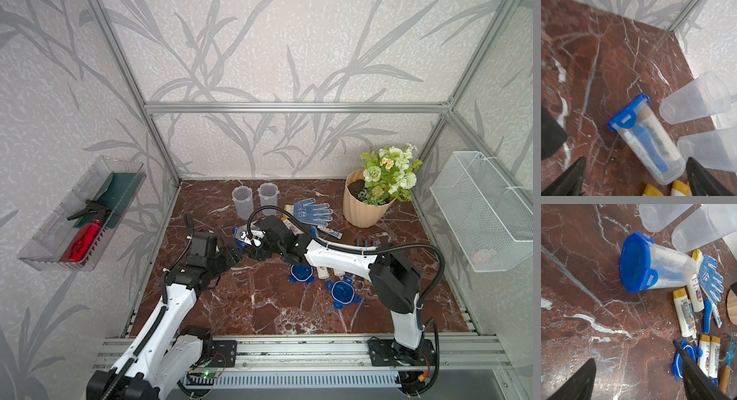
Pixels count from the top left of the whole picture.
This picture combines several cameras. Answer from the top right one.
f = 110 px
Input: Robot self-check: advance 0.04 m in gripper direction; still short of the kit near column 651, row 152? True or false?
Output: True.
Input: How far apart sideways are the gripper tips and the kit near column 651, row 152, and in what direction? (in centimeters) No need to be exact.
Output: right 3
